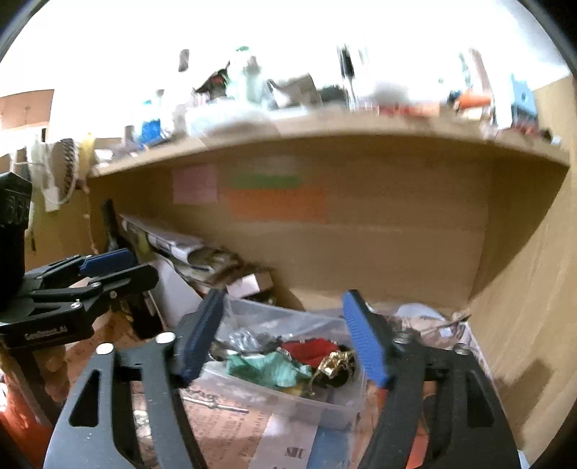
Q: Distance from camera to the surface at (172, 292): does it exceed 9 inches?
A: Yes.
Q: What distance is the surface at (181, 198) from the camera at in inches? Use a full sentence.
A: Along the camera's viewing axis, the surface at (181, 198) is 20.4 inches out.
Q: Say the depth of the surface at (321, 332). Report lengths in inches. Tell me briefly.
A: The depth at the surface at (321, 332) is 15.2 inches.
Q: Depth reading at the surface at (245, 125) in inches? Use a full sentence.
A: Seen from the camera, the surface at (245, 125) lies at a depth of 7.1 inches.
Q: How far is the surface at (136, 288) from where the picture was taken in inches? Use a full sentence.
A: The camera sees the surface at (136, 288) at a depth of 5.0 inches.
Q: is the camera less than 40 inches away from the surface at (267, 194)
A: Yes.
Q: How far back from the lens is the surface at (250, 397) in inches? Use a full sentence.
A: Relative to the camera, the surface at (250, 397) sits at a depth of 9.2 inches.
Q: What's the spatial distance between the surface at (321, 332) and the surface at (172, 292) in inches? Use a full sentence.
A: Between the surface at (321, 332) and the surface at (172, 292), the distance is 11.8 inches.
